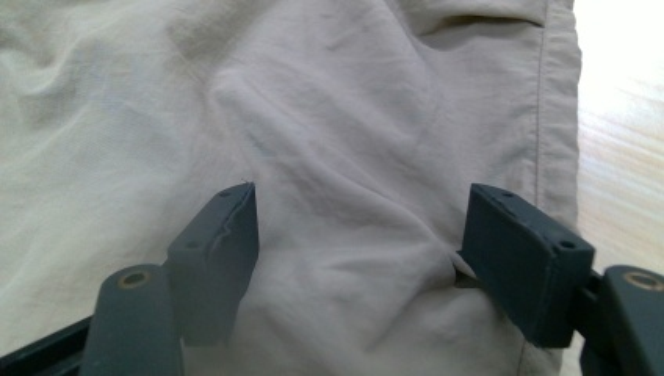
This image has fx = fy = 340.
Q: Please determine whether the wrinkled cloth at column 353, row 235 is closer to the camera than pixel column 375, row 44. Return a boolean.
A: true
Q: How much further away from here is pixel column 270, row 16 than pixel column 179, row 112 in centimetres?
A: 2.9
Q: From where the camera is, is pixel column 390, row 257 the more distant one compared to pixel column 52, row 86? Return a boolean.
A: false
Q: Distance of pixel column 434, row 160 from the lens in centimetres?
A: 12.8
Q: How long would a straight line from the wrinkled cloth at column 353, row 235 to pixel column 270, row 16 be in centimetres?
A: 13.4
